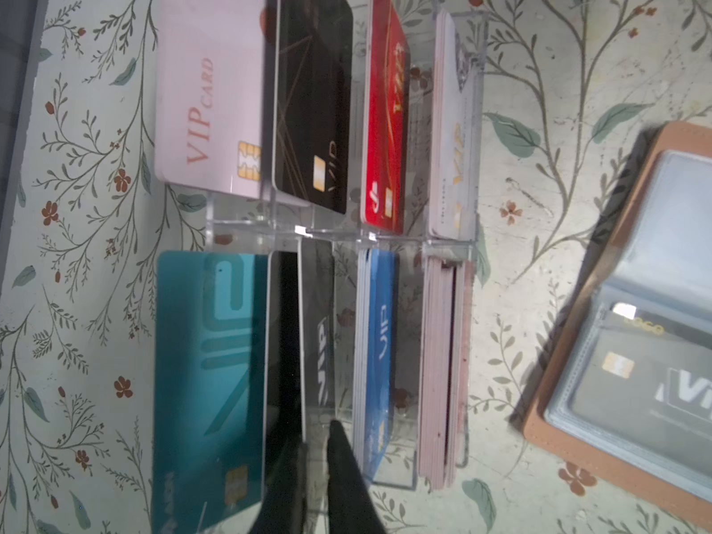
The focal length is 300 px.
[request] If a loop walks image rows from top to bottom, which of the blue card at (211,288) or the black card at (315,25) does it hit last?
A: the black card
B: the blue card
[reply] B
[request] Seen from the camera, is the motion right or left when the hand shifts sideways from where the blue card at (211,288) is to where the red card at (386,91) is?
A: left
B: right
[reply] B
[request] If the image is split into two equal columns numbered 0 and 1 from the left, which holds the blue card at (211,288), column 0 or column 1?
A: column 0
B: column 1
[reply] A
[request] Trimming the picture strip by strip from its bottom, does the red card at (386,91) survive longer than the blue card at (211,288)?
A: no
B: yes
[reply] B
